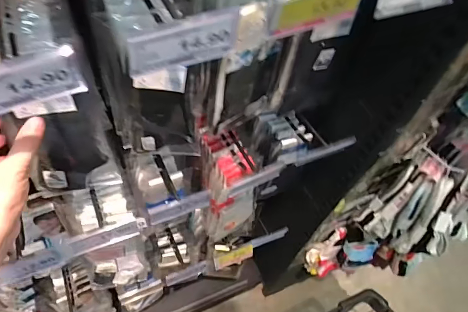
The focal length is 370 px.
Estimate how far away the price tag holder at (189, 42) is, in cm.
31.7
